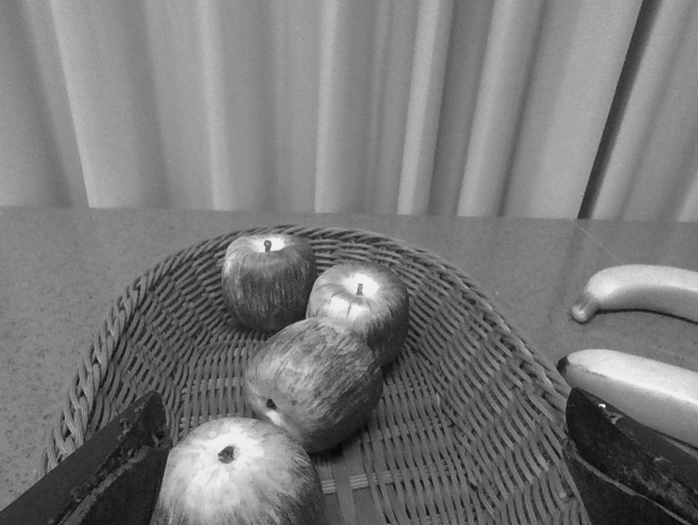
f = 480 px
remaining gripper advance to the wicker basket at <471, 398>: 13.5 cm.
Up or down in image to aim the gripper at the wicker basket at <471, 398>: Down.
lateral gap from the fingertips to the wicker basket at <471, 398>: Right: 8.3 cm.
